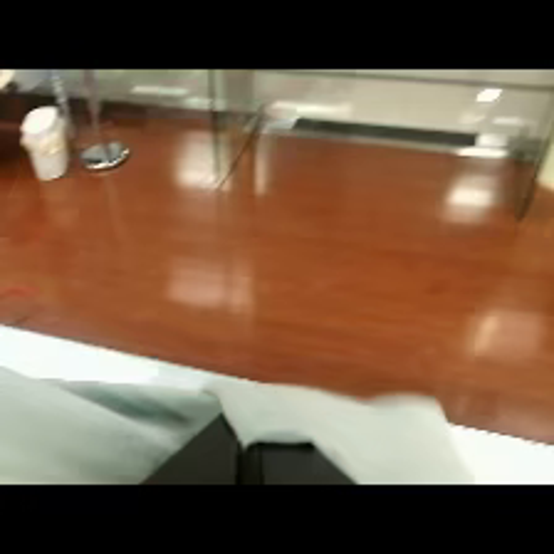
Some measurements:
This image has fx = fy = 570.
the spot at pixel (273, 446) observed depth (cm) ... 15.3
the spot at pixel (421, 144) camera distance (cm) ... 176.2
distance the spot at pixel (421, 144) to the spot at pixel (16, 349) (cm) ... 137.3
